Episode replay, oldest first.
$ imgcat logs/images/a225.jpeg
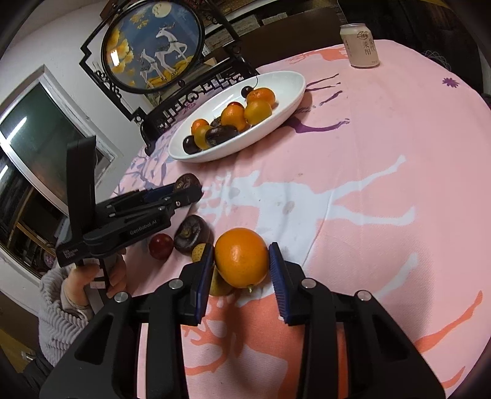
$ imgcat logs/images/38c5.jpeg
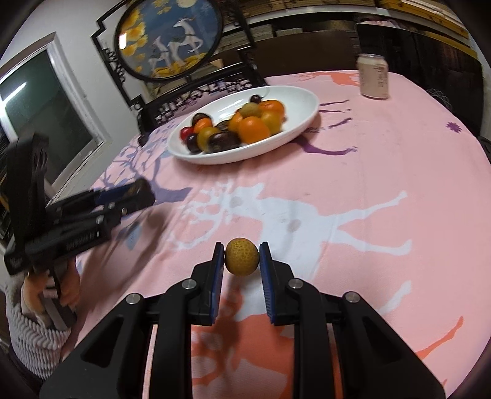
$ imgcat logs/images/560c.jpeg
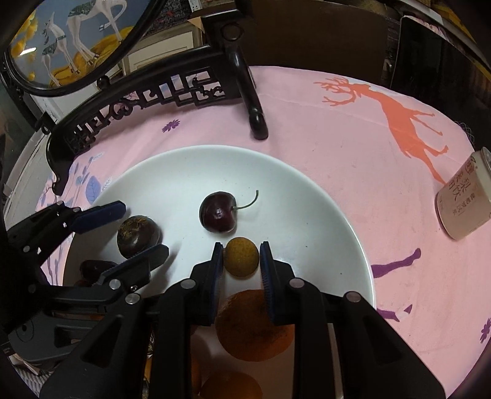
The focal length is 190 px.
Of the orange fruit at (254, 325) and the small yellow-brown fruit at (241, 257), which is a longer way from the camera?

The small yellow-brown fruit.

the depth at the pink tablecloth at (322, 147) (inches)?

6.9 inches.

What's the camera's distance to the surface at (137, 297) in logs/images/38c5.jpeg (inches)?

2.5 inches.

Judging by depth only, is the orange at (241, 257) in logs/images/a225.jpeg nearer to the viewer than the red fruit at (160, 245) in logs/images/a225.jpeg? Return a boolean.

True

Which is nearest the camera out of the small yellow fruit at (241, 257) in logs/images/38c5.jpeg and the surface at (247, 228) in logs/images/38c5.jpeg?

The small yellow fruit at (241, 257) in logs/images/38c5.jpeg.

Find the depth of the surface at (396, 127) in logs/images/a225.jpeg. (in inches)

5.2 inches.

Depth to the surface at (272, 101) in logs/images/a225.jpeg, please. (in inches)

9.9 inches.

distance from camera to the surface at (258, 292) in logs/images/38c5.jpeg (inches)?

4.9 inches.

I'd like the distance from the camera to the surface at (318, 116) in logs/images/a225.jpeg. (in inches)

8.1 inches.

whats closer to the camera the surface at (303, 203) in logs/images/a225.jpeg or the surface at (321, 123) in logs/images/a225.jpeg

The surface at (303, 203) in logs/images/a225.jpeg.

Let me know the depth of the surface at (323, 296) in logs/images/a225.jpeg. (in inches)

2.6 inches.

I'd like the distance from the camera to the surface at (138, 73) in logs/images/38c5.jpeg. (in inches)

14.7 inches.

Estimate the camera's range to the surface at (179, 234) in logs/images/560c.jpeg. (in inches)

5.8 inches.

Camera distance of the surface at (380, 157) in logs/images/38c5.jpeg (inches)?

6.5 inches.

